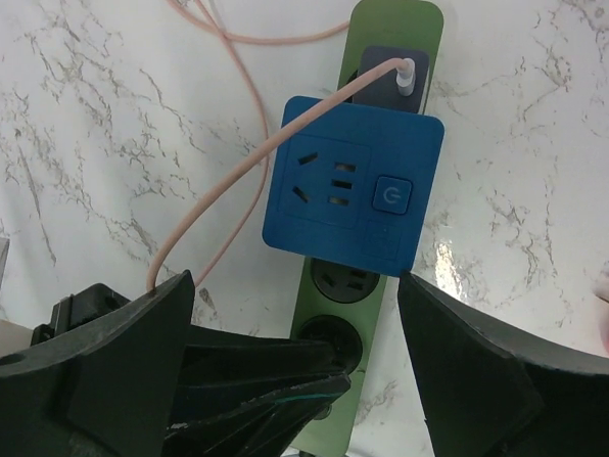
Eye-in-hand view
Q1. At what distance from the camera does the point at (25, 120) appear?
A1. About 27.8 centimeters from the camera.

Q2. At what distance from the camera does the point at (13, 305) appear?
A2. About 29.8 centimeters from the camera.

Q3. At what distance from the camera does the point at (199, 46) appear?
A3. About 24.6 centimeters from the camera.

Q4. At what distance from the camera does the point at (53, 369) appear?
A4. About 6.6 centimeters from the camera.

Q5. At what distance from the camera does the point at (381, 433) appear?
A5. About 24.9 centimeters from the camera.

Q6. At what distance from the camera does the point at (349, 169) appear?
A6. About 14.7 centimeters from the camera.

